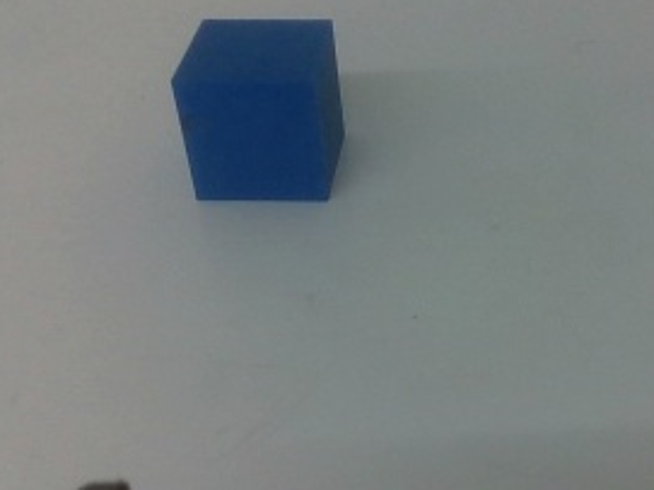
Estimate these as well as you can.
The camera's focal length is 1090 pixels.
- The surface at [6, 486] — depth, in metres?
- 0.303 m.
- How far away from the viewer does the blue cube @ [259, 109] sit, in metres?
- 0.376 m.
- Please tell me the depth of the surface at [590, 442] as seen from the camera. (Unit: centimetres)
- 29.2 cm.
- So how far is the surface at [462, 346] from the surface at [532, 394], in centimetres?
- 3.0 cm.
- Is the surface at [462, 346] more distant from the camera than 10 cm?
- Yes.
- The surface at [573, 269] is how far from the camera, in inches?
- 14.0 in.
